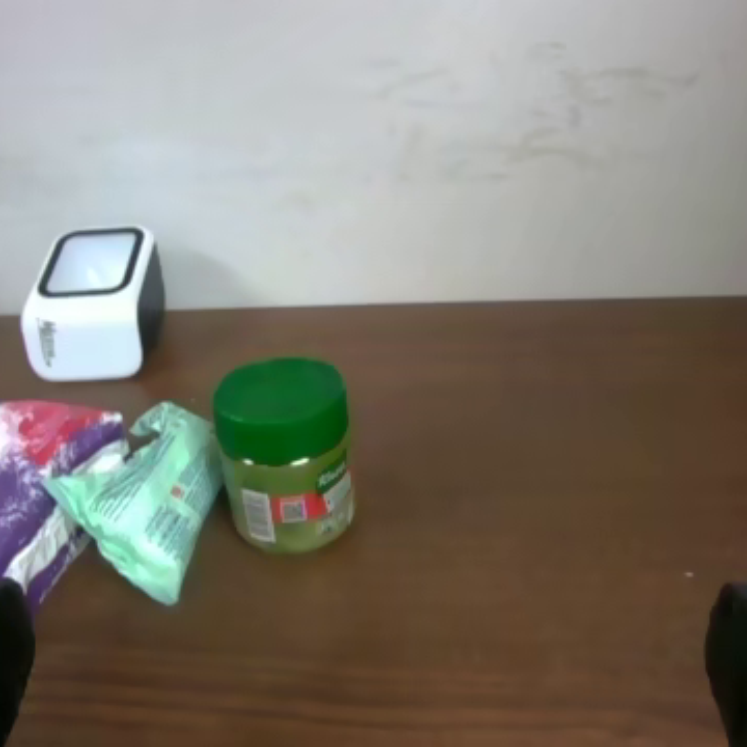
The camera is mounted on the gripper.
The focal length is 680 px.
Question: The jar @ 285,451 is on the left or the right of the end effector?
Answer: Left

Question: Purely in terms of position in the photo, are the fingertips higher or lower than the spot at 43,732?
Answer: Higher

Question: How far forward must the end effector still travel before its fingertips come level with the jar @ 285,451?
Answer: 20.0 cm

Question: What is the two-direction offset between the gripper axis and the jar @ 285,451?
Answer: 3.7 cm to the left, 9.4 cm down

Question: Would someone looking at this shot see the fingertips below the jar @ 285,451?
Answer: Yes

